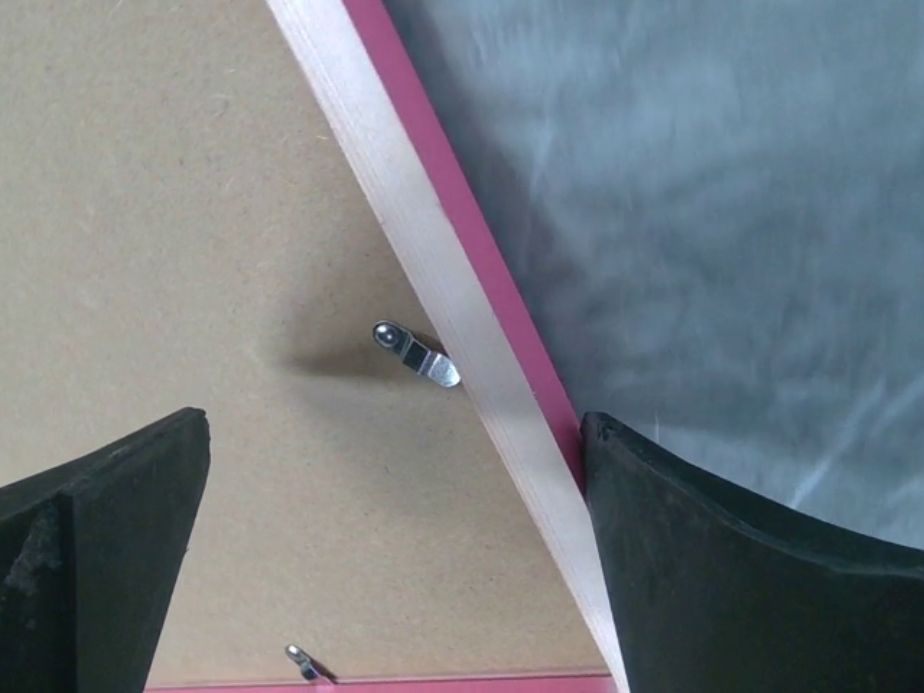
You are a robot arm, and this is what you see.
Query: fingertips—the brown backing board near column 90, row 259 distance? Use millimetres.
Result: Right now, the brown backing board near column 90, row 259 is 107 mm from the gripper tips.
Query: What side-to-side motion aligns the claw with the small metal clip near column 422, row 357? Use millimetres.
Result: The left/right gap between the gripper fingers and the small metal clip near column 422, row 357 measures 8 mm right.
Query: What's the remaining forward stroke to the small metal clip near column 422, row 357? Use millimetres.
Result: Along the tool axis, the small metal clip near column 422, row 357 sits beyond the tool tip by 16 mm.
